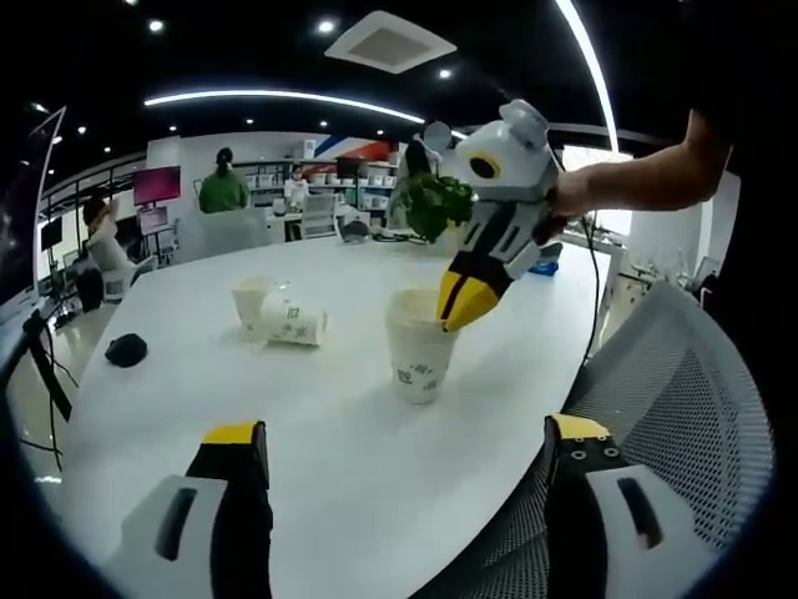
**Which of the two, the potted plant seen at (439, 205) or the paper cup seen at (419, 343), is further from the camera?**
The potted plant lies farther out.

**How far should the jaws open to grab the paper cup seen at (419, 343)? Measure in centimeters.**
Looks like 5.8 centimeters.

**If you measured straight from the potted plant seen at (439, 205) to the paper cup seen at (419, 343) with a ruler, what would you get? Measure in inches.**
Close to 26.7 inches.

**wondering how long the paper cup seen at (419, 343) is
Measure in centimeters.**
Best guess, 11.8 centimeters.

